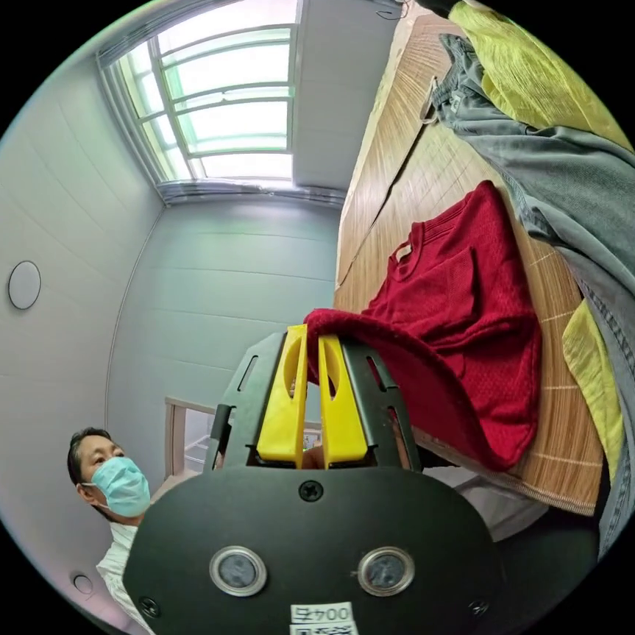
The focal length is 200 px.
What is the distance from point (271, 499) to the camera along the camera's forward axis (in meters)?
0.038

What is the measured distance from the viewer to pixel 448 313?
1.089 feet

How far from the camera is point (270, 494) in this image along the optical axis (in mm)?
40

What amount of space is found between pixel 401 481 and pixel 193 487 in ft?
0.192

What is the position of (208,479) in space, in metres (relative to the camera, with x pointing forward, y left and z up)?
(0.041, 0.031, -0.045)

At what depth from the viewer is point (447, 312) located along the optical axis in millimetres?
335

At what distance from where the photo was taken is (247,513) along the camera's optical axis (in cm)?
3.5

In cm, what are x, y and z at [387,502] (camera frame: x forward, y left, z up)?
(3.7, -1.8, -4.7)

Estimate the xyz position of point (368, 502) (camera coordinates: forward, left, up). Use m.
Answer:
(0.038, -0.013, -0.047)

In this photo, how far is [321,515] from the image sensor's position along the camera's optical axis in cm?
3.5

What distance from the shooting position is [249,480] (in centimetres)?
4.3

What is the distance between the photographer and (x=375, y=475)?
44 mm

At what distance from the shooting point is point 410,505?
36 millimetres
